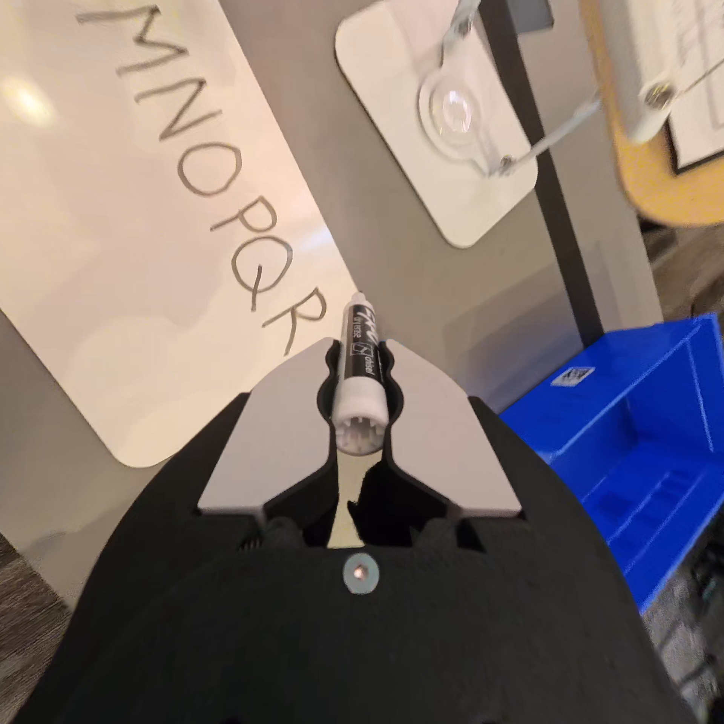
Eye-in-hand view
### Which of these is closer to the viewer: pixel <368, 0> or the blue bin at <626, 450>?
Pixel <368, 0>.

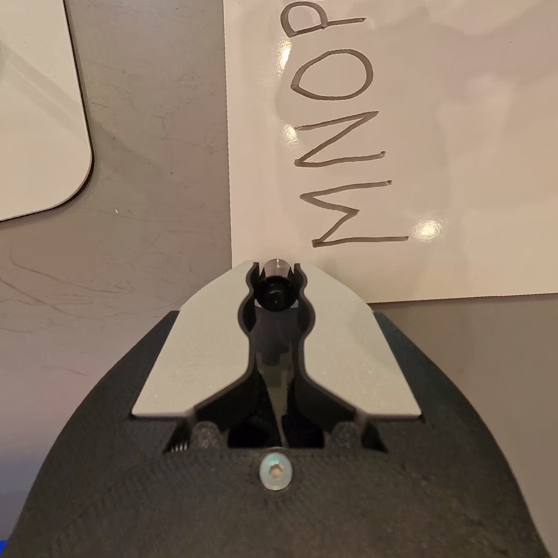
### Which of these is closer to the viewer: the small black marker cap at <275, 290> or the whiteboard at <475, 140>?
The small black marker cap.

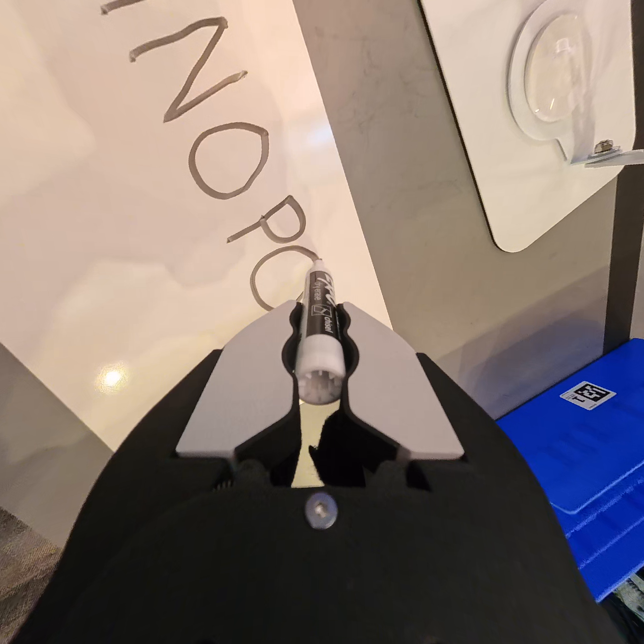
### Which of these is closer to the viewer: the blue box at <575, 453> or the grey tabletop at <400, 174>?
The grey tabletop.

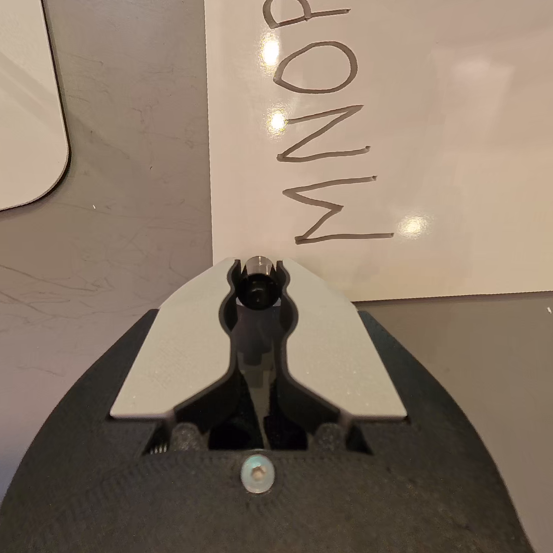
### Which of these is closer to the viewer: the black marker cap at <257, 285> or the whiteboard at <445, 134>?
The black marker cap.

